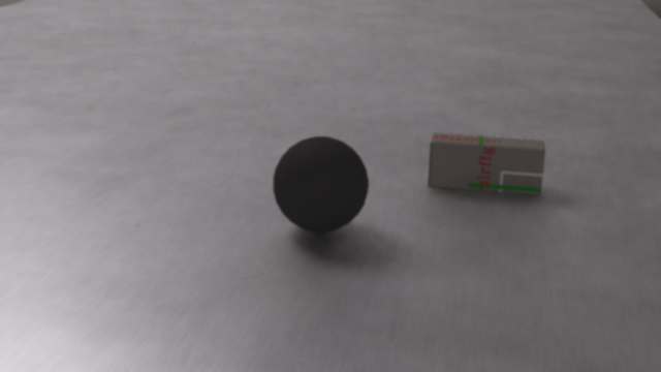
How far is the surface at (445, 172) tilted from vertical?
0 degrees
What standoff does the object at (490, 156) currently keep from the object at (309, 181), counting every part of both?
6.0 cm
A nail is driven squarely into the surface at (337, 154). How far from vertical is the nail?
35 degrees
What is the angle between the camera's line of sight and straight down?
71 degrees
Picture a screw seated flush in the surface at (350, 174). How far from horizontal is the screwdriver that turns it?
27 degrees
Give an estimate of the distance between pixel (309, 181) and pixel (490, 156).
11.7 cm
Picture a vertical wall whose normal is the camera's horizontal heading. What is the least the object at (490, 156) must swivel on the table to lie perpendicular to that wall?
81 degrees
